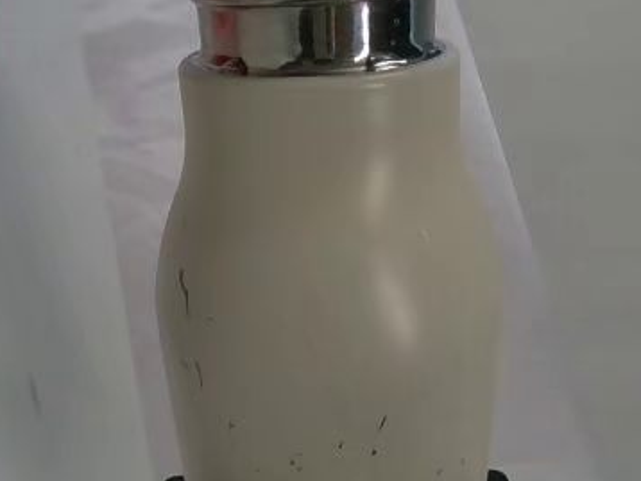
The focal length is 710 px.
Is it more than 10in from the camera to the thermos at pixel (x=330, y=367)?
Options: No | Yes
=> No
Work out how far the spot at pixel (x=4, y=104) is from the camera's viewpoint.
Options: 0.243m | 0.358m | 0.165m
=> 0.358m
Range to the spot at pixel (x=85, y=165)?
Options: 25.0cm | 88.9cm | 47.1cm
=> 47.1cm
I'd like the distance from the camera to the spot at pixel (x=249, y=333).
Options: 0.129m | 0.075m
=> 0.129m
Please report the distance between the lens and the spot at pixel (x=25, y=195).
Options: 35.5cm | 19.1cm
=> 35.5cm
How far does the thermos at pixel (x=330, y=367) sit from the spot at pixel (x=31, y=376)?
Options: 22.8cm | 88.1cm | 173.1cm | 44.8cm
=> 22.8cm
